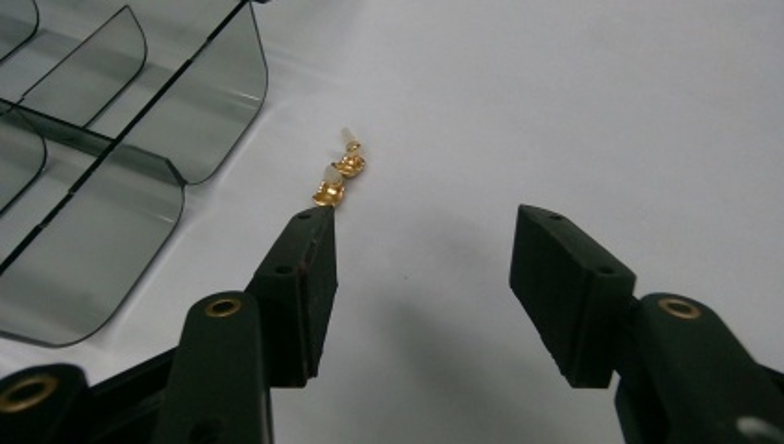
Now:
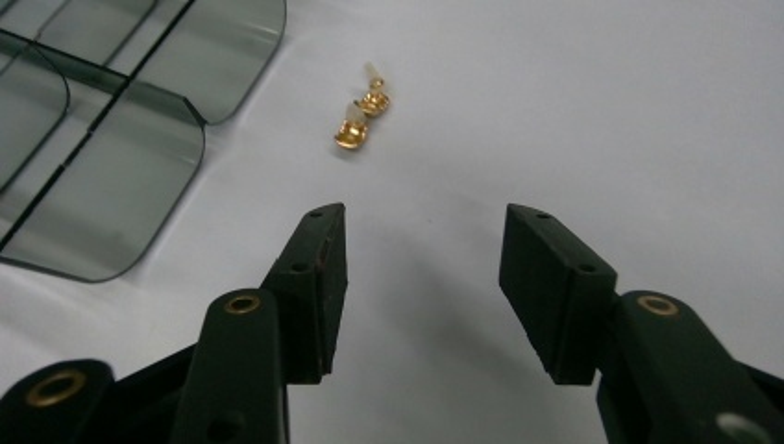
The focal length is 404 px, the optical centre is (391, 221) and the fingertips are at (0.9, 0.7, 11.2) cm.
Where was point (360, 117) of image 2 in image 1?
[337, 178]
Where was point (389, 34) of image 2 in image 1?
[365, 101]
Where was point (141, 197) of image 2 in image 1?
[115, 256]
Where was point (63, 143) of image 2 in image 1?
[39, 203]
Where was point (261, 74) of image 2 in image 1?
[242, 138]
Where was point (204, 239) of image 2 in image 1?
[178, 299]
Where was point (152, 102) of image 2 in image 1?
[134, 163]
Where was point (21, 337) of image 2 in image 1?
out of view
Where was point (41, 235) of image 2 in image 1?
[8, 299]
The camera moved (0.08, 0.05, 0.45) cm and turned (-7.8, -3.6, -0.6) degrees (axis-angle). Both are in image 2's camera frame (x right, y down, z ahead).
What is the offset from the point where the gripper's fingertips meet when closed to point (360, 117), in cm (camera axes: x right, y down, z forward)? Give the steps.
Match in image 1: (337, 178)
Lens distortion: small
Corrected for the turn = (337, 178) rotated by (7.8, 3.6, 0.6) degrees = (362, 121)
Parallax in y = 121 - 117 = 4 px, too small to triangulate
Estimated depth ≈ 14.8 cm
Right of the camera = (x - centre x) · depth / focal length = (360 - 391) · 14.8 / 404 = -1.1 cm
Down from the camera = (y - centre y) · depth / focal length = (117 - 221) · 14.8 / 404 = -3.8 cm
From the fingertips = (right, down, depth) - fingertips = (-1.1, -3.8, 14.8) - (0.9, 0.7, 11.2) = (-2.0, -4.5, 3.6) cm
Between the fingers? no
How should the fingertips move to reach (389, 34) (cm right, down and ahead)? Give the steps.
Match in image 1: (365, 101)
Lens distortion: small
Corrected for the turn = (365, 101) rotated by (7.8, 3.6, 0.6) degrees = (391, 38)
Parallax in y = 38 - 34 = 4 px, too small to triangulate
Estimated depth ≈ 16.2 cm
Right of the camera = (x - centre x) · depth / focal length = (389 - 391) · 16.2 / 404 = -0.1 cm
Down from the camera = (y - centre y) · depth / focal length = (34 - 221) · 16.2 / 404 = -7.5 cm
From the fingertips = (right, down, depth) - fingertips = (-0.1, -7.5, 16.2) - (0.9, 0.7, 11.2) = (-1.0, -8.2, 5.0) cm
Between the fingers? no
